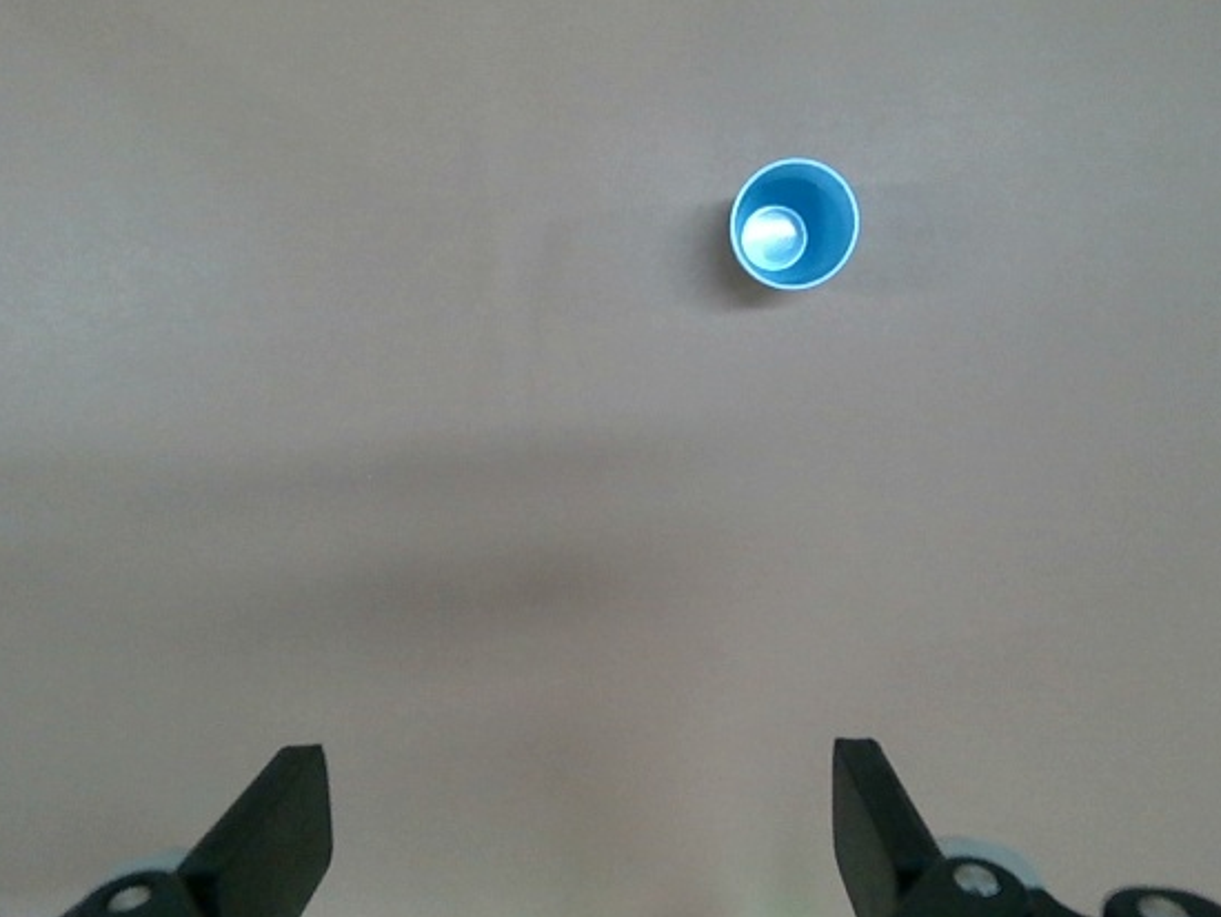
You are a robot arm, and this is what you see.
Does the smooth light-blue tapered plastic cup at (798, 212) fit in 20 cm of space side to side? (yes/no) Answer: Yes.
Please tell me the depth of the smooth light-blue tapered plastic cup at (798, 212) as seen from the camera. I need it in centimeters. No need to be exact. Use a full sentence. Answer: Along the camera's viewing axis, the smooth light-blue tapered plastic cup at (798, 212) is 61 cm out.
